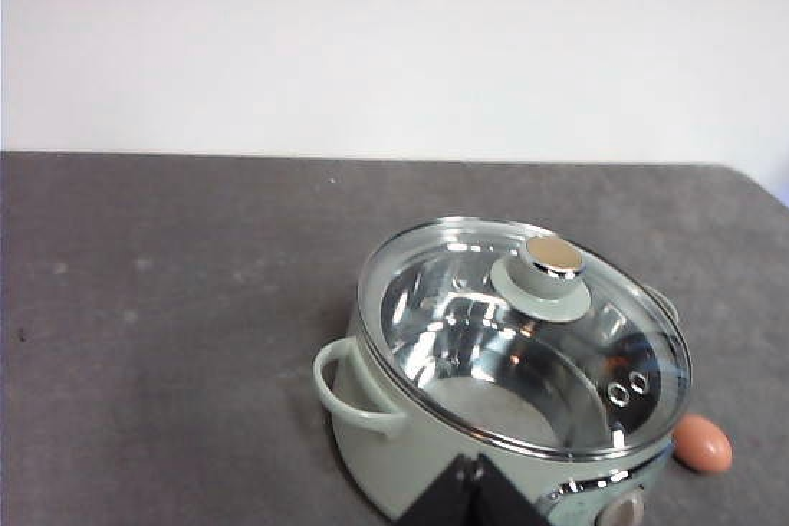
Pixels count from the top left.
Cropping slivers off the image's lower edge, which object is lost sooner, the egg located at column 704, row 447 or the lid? the egg
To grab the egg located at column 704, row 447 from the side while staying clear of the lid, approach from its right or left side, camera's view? right
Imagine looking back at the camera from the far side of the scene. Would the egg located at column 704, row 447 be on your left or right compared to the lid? left
